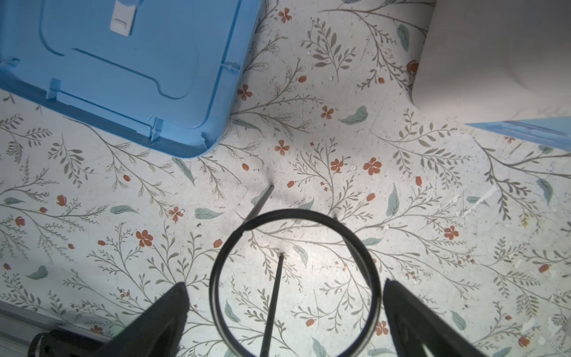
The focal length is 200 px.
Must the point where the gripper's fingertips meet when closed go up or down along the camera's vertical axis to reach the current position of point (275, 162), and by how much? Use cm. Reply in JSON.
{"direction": "up", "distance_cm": 6.7}

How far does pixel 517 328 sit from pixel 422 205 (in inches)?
6.67

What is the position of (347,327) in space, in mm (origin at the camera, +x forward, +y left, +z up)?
(224, -69, -156)

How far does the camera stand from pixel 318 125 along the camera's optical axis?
7.84 inches

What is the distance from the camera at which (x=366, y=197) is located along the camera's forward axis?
20.6 centimetres

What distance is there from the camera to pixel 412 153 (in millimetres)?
199

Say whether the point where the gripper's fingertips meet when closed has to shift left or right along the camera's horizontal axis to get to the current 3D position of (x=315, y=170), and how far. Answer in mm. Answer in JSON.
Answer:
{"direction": "right", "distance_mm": 32}

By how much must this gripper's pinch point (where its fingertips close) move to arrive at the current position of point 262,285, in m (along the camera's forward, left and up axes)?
(0.129, 0.026, -0.060)

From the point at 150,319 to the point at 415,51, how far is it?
0.26m

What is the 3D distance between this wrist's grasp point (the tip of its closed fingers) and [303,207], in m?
0.12

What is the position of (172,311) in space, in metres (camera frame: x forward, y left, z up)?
(0.081, 0.046, -0.050)

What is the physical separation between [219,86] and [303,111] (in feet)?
0.28

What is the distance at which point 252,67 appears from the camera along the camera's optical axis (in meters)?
0.20

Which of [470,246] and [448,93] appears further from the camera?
[470,246]

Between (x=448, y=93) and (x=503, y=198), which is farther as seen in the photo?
(x=503, y=198)

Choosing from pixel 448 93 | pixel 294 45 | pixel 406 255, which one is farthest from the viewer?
pixel 406 255

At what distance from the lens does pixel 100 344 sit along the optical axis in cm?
24.1

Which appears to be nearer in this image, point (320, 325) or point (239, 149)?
point (239, 149)

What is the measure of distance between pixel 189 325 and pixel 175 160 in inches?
7.07

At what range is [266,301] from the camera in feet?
0.74

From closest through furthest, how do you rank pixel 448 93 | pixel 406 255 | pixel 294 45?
pixel 448 93, pixel 294 45, pixel 406 255

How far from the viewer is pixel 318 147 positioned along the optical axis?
0.20 m

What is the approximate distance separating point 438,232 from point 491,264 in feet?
0.21

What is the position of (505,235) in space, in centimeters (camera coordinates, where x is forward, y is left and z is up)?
(20.4, -22.5, -5.4)

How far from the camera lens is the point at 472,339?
0.721 feet

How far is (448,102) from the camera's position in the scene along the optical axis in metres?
0.14

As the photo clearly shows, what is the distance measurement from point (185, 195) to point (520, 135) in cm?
31.0
